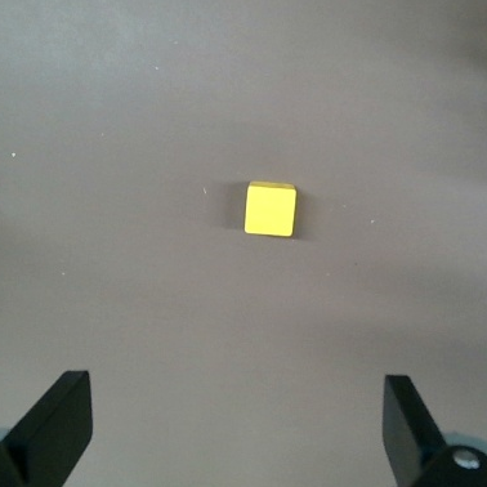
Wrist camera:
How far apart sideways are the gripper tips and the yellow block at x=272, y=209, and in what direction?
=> 1.1 centimetres right
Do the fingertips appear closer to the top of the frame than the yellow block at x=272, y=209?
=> no
